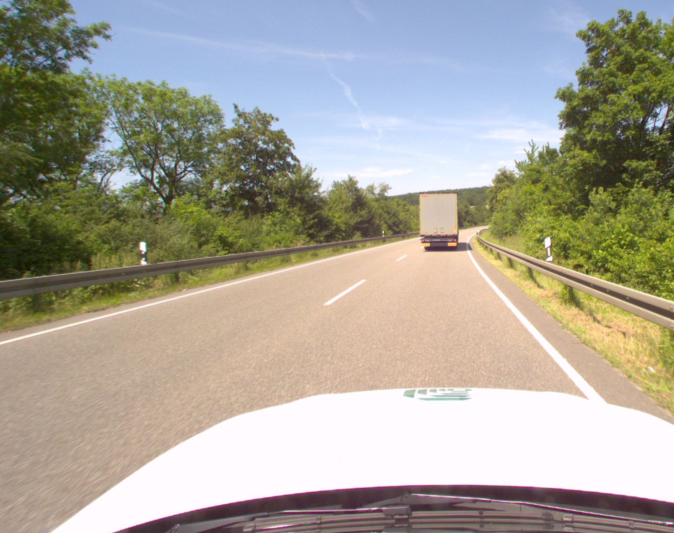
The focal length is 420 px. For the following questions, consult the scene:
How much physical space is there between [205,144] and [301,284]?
32306 millimetres

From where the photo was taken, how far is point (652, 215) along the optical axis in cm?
1192

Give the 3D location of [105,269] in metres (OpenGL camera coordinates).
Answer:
(-5.85, 0.00, -12.79)

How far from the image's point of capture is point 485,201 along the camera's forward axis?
69.1 meters

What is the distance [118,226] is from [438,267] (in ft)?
36.5

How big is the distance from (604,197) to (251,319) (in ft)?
39.5

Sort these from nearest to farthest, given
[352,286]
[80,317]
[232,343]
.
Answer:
1. [232,343]
2. [80,317]
3. [352,286]

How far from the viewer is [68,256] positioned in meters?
13.6

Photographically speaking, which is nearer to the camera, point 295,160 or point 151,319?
point 151,319

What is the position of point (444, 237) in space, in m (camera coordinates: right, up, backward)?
(7.87, 2.03, -29.69)

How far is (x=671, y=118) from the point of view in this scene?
12950 millimetres

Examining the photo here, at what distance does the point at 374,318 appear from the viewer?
7359 mm

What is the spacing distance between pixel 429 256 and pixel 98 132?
2694 centimetres

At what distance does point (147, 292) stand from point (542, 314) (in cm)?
945

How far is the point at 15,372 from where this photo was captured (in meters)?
5.72

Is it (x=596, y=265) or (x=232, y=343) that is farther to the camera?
(x=596, y=265)

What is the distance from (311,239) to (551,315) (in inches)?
1086

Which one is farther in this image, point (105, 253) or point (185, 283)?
point (105, 253)

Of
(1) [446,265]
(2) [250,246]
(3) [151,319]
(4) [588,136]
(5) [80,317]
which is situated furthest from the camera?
(2) [250,246]

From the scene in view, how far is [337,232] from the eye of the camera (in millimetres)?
36171

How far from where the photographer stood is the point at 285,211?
33104 millimetres

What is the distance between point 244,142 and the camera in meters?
35.5

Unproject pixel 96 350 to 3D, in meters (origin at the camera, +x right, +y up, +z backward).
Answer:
(-3.00, -1.04, -6.47)
